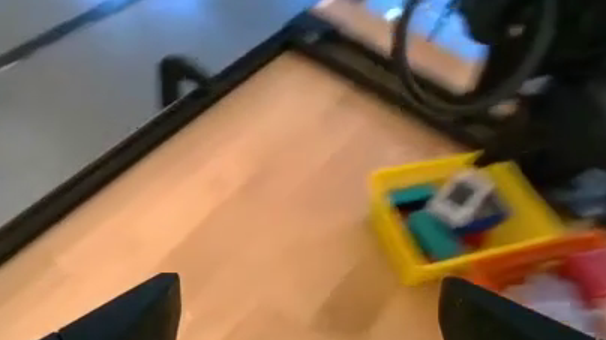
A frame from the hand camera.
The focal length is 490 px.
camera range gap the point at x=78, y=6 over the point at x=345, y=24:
1.35 meters.
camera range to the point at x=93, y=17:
2.03 meters.
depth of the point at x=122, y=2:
2.13 meters.
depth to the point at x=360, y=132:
0.59 meters.
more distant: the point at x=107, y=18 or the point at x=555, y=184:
The point at x=107, y=18.
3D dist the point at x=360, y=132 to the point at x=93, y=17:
1.83 meters.
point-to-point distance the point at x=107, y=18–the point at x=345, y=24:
1.66 meters.
